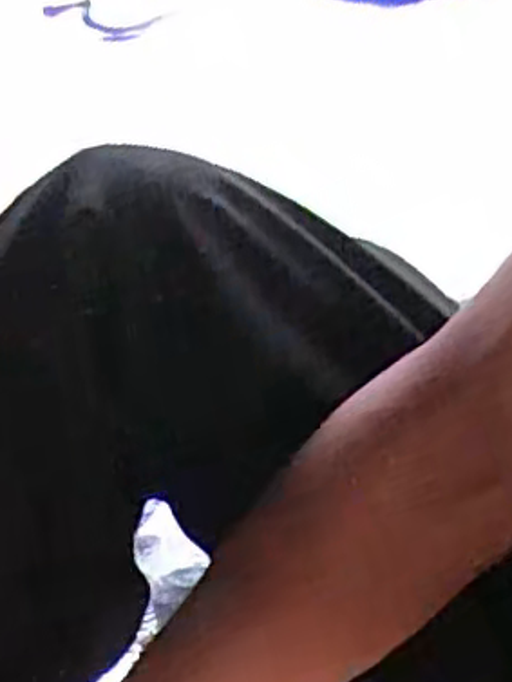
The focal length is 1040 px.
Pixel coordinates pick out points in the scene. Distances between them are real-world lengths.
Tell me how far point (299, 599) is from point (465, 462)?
0.257 feet

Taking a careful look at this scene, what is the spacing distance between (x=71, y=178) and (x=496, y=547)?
0.225m

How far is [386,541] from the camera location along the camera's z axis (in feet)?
1.221

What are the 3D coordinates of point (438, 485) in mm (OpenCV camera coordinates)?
(64, 51, 365)

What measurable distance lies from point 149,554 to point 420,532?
271 millimetres

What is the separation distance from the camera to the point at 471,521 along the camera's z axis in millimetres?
373

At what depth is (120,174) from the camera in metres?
0.425

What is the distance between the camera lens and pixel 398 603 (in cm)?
38.4

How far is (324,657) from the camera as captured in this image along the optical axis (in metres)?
0.386

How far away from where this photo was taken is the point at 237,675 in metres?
0.382

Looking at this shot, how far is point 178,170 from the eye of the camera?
43.1 centimetres

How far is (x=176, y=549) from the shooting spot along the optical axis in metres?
0.612

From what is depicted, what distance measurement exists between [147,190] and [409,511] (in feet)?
0.543

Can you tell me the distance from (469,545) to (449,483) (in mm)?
28

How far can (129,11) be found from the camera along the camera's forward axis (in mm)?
1169

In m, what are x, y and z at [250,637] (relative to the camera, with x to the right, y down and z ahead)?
(-0.002, 0.109, 0.380)

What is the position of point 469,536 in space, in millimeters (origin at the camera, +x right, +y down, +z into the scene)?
(77, 70, 376)

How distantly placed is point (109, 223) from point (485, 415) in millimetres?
173
